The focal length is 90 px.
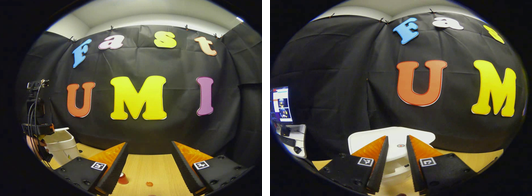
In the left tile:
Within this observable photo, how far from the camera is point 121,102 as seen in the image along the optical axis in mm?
563

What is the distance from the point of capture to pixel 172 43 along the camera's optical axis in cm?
58.1

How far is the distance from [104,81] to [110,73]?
0.074 m

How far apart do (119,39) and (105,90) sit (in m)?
0.523

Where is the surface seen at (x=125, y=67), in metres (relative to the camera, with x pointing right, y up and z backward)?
(-0.043, 0.234, -0.599)

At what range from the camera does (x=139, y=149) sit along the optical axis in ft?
1.833

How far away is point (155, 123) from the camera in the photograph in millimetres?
519

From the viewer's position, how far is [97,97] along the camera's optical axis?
1.992 ft

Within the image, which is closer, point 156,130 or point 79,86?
point 156,130

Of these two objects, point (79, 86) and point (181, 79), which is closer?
point (181, 79)

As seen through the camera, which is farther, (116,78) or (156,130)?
(116,78)

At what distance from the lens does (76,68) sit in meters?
0.652

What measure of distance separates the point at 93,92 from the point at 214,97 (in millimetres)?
855

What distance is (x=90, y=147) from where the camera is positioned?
645 millimetres

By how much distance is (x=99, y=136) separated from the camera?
59.6 centimetres

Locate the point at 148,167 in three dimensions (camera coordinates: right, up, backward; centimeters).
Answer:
(8.0, -50.0, -41.3)

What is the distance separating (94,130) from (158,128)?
17.76 inches

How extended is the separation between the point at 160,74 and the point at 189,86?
210mm

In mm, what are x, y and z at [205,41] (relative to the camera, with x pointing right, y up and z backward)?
(688, 686, -512)

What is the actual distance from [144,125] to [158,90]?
25.2cm

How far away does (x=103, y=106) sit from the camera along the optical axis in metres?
0.590
